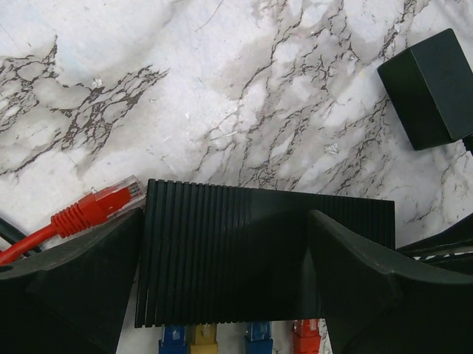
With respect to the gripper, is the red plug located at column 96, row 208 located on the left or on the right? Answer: Left
